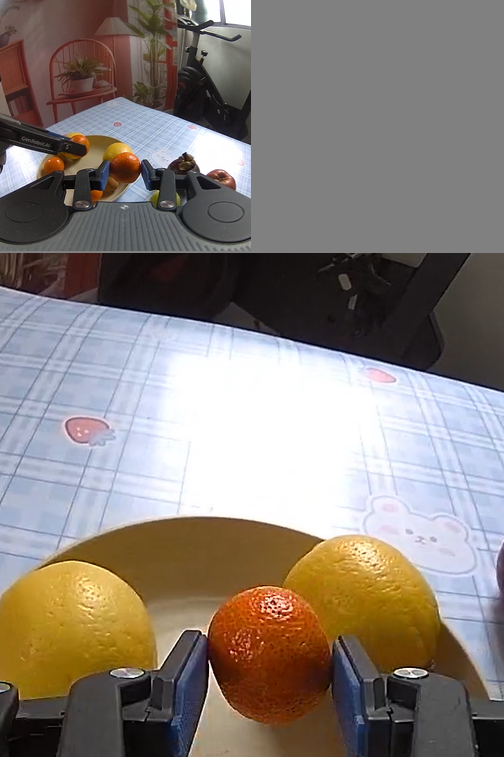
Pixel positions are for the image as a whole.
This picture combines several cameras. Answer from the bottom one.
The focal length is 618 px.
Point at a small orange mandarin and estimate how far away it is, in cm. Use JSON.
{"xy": [269, 652], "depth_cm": 13.9}
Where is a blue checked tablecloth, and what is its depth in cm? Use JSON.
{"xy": [198, 407], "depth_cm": 37.1}
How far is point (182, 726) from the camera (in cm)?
10.5
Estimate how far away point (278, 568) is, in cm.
26.0
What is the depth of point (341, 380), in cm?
43.4
